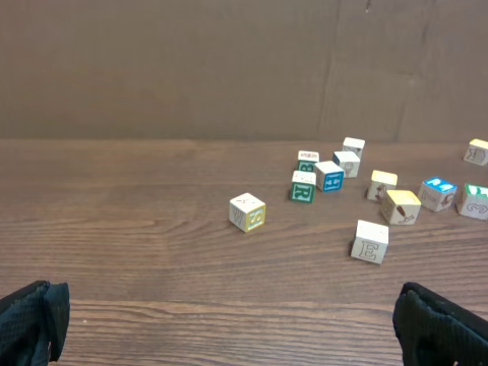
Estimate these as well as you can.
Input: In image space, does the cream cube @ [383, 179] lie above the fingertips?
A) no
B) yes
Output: B)
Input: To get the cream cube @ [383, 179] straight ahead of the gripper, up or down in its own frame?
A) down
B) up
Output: A)
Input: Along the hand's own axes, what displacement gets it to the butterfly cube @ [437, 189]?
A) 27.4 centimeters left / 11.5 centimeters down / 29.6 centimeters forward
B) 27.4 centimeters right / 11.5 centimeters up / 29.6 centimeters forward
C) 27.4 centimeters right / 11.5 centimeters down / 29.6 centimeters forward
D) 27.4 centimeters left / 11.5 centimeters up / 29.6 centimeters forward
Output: C)
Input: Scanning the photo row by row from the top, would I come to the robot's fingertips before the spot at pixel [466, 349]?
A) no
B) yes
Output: B)
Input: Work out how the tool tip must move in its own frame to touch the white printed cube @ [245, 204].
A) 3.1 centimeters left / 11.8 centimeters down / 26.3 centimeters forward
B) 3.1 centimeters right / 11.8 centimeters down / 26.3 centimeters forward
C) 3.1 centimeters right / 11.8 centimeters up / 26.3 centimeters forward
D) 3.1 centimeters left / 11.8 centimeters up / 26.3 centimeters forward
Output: B)
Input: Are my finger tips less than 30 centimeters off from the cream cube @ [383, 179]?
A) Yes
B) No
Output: B)
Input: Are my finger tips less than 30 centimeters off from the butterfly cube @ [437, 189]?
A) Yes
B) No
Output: B)
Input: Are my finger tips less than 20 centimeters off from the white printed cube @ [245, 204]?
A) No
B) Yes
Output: A)
